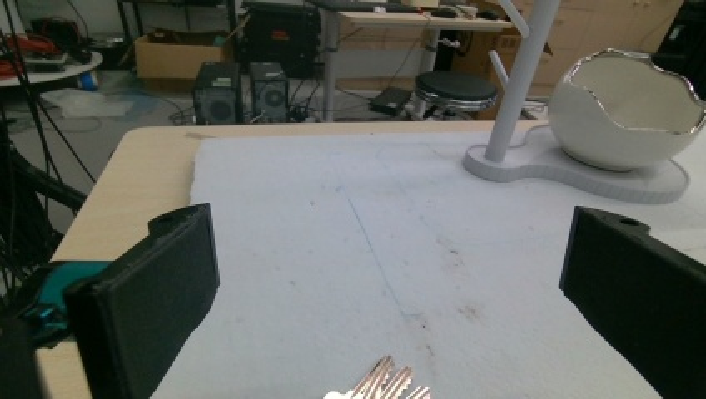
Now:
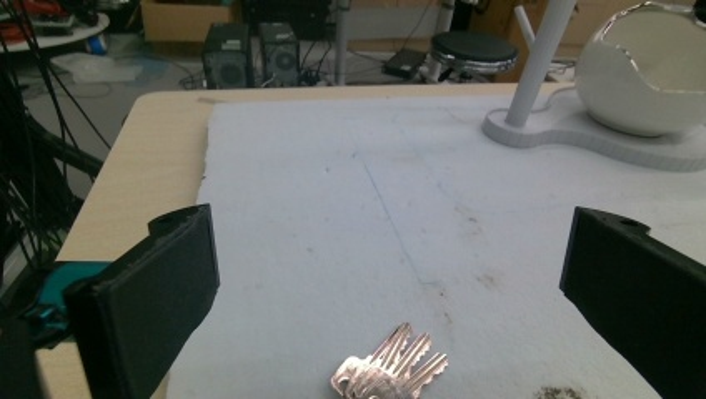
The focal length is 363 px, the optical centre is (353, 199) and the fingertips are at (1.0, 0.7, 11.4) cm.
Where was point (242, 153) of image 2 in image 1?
[228, 187]
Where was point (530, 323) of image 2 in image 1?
[511, 354]
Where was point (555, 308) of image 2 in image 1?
[536, 339]
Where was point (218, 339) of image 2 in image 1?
[197, 375]
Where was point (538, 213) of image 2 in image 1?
[518, 245]
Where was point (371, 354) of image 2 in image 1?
[352, 388]
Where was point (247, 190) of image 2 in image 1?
[231, 223]
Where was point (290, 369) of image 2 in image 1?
out of view
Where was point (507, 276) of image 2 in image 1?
[488, 308]
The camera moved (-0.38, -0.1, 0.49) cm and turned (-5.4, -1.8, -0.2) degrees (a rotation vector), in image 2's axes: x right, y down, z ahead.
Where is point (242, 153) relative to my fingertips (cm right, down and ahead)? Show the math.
Match in image 1: (228, 187)
Lens distortion: small
Without the rotation = (228, 187) rotated by (5.4, 1.8, 0.2) degrees = (240, 152)
Parallax in x = 240 − 242 = -2 px, too small to triangulate
Estimated depth ≈ 31.3 cm
Right of the camera = (x − centre x) × depth / focal length = (242 − 353) × 31.3 / 363 = -9.6 cm
Down from the camera = (y − centre y) × depth / focal length = (153 − 199) × 31.3 / 363 = -4.0 cm
From the fingertips = (right, down, depth) − fingertips = (-9.6, -4.0, 31.3) − (1.0, 0.7, 11.4) = (-10.6, -4.7, 19.9) cm
Between the fingers? no
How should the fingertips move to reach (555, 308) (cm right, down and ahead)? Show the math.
Match in image 1: (536, 339)
Lens distortion: small
Without the rotation = (536, 339) rotated by (5.4, 1.8, 0.2) degrees = (544, 304)
Parallax in x = 544 − 555 = -11 px
Pixels from centre = 544 − 353 = 191 px
Depth = (focal length × move right − pixels from centre × move ahead) / parallax = (363 × (-0.38) − 191 × 0.49) / (-11) = (-137.94 − 93.59) / (-11) = -231.53 / (-11) = 21.0 cm
Right of the camera ≈ 11.8 cm
Down from the camera ≈ 6.4 cm
From the fingertips = (right, down, depth) − fingertips = (11.8, 6.4, 21.0) − (1.0, 0.7, 11.4) = (10.8, 5.7, 9.6) cm
Between the fingers? no
